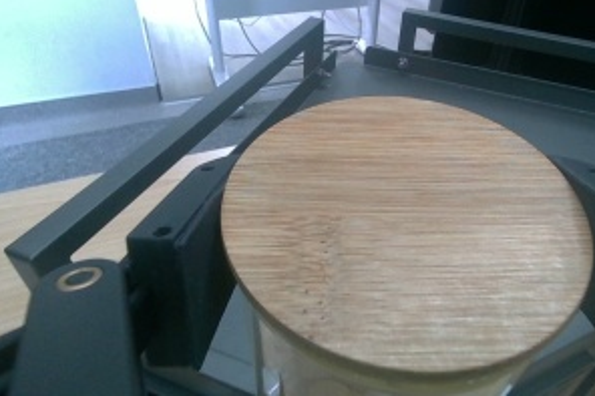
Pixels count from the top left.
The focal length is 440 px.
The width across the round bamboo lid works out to 6.3 cm.
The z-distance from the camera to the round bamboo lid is 7.4 cm.
